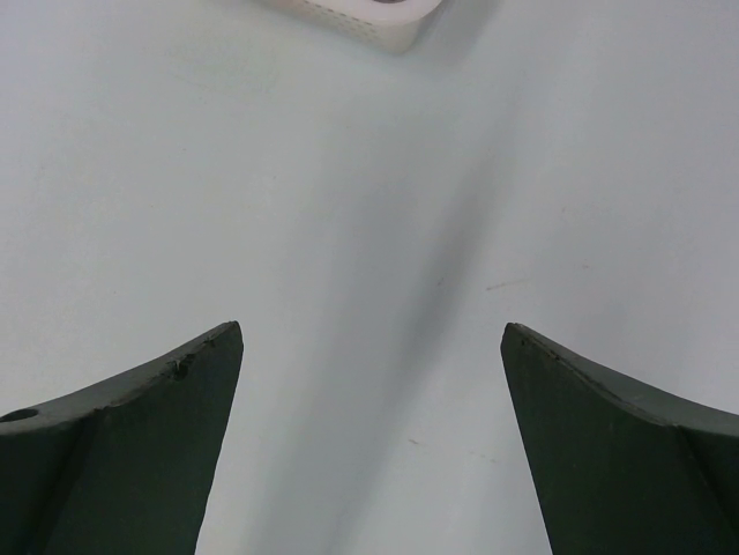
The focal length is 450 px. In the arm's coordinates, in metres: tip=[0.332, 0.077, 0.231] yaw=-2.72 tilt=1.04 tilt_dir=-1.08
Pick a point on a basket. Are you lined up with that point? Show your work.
Basket: at (375, 19)
Spot straight below the gripper: (402, 333)
Offset right in the picture: about -0.008 m
Offset up in the picture: about 0.198 m
Picture right, in the arm's axes = (cos(yaw), sin(yaw)) = (cos(-2.72), sin(-2.72)) = (-0.912, -0.409)
Picture up, in the arm's axes = (-sin(yaw), cos(yaw)) = (0.409, -0.912)
Move = offset right * picture right + offset up * picture up = -0.008 * (-0.912, -0.409) + 0.198 * (0.409, -0.912) = (0.088, -0.177) m
Goal = tip + move = (0.332, 0.077) + (0.088, -0.177) = (0.420, -0.100) m
Distance to move = sqrt(0.088^2 + (-0.177)^2) = 0.198 m
Lined up (within 0.02 m)? 0.198 >= 0.02, so no
